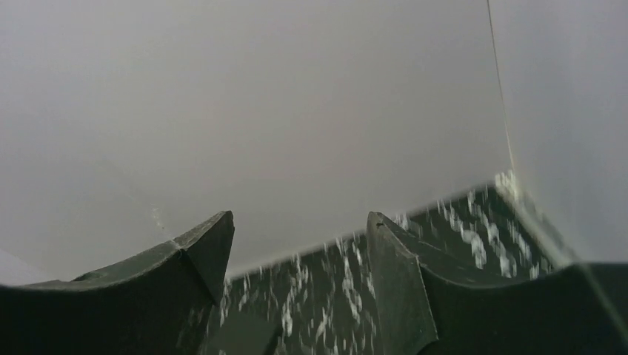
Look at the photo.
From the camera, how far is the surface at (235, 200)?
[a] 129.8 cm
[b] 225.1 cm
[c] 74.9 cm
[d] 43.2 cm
c
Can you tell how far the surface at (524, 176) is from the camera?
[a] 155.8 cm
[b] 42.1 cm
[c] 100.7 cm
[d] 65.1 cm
d
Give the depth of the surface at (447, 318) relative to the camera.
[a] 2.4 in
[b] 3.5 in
a
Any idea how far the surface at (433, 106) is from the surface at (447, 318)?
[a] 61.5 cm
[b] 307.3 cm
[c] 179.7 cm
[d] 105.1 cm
a
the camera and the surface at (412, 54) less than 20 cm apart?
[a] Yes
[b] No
b
